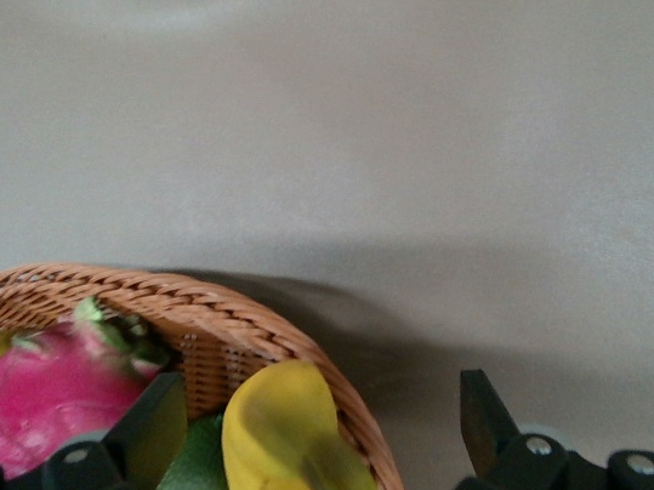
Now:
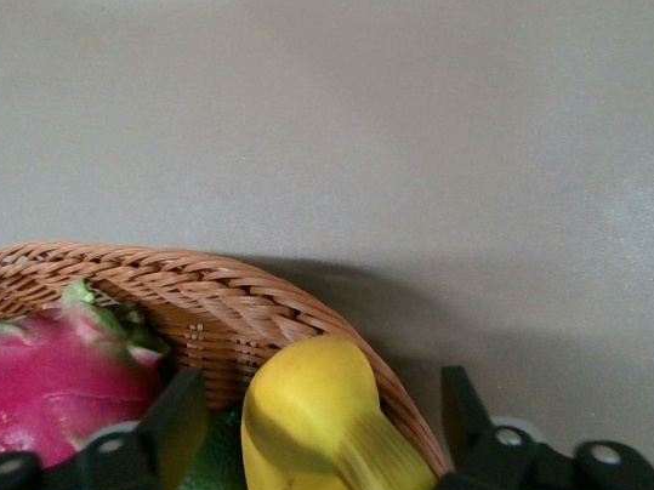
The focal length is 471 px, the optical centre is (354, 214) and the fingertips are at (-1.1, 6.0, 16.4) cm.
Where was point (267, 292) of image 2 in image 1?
[247, 317]
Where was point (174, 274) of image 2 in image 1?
[168, 297]
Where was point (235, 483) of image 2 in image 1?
[220, 479]
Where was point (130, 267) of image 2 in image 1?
[130, 289]
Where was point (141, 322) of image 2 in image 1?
[144, 333]
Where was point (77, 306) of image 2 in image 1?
[86, 324]
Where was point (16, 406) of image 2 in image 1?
[34, 415]
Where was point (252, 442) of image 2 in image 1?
[232, 448]
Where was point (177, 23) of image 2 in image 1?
[174, 55]
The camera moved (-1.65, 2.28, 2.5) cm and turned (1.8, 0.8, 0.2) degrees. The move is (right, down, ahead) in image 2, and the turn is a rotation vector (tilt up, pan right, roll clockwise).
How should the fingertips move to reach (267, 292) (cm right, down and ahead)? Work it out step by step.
In image 1: (247, 317)
Lens distortion: small
Without the rotation = (247, 317) rotated by (-1.8, -0.8, -0.2) degrees = (240, 333)
Disparity in y = 333 - 292 = 41 px
Pixels from centre = 333 - 214 = 119 px
Depth = (focal length * move down - pixels from centre * move ahead) / disparity = (471 * 2.28 - 119 * 2.5) / 41 = (1073.88 - 297.5) / 41 = 776.38 / 41 = 18.9 cm
Right of the camera = (x - centre x) * depth / focal length = (267 - 354) * 18.9 / 471 = -3.5 cm
Down from the camera = (y - centre y) * depth / focal length = (292 - 214) * 18.9 / 471 = 3.1 cm
Offset = (right, down, depth) - fingertips = (-3.5, 3.1, 18.9) - (-1.1, 6.0, 16.4) = (-2.4, -2.9, 2.5) cm
Between the fingers? no
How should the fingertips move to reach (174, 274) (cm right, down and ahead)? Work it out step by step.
In image 1: (168, 297)
Lens distortion: small
Without the rotation = (168, 297) rotated by (-1.8, -0.8, -0.2) degrees = (160, 314)
Disparity in y = 314 - 274 = 40 px
Pixels from centre = 314 - 214 = 100 px
Depth = (focal length * move down - pixels from centre * move ahead) / disparity = (471 * 2.28 - 100 * 2.5) / 40 = (1073.88 - 250) / 40 = 823.88 / 40 = 20.6 cm
Right of the camera = (x - centre x) * depth / focal length = (174 - 354) * 20.6 / 471 = -7.9 cm
Down from the camera = (y - centre y) * depth / focal length = (274 - 214) * 20.6 / 471 = 2.6 cm
Offset = (right, down, depth) - fingertips = (-7.9, 2.6, 20.6) - (-1.1, 6.0, 16.4) = (-6.8, -3.4, 4.2) cm
Between the fingers? no
